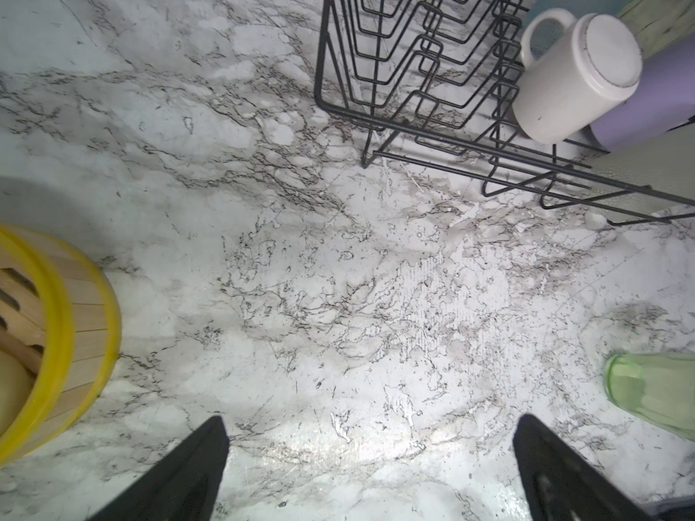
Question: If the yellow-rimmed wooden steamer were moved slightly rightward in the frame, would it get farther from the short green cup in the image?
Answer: no

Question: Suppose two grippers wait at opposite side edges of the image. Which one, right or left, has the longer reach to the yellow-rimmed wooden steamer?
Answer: right

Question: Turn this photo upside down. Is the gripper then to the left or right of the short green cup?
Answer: right

